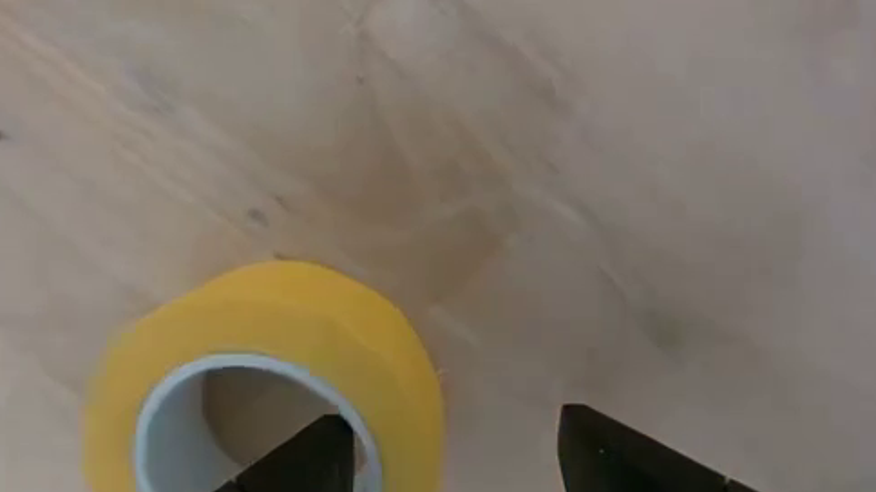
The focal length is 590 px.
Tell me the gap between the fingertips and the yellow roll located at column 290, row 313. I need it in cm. The gap is 3.9 cm.
